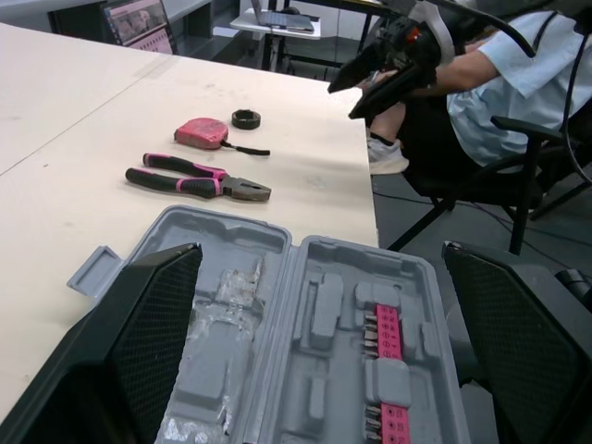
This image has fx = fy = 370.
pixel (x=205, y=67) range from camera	721 millimeters
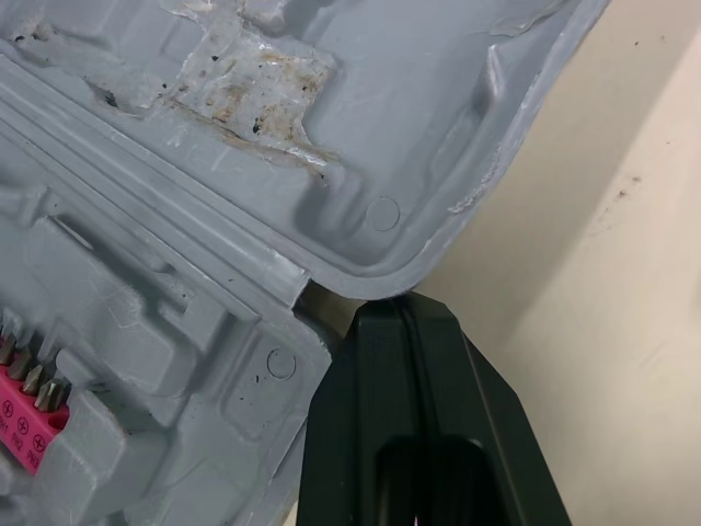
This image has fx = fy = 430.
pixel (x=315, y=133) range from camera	115 millimeters
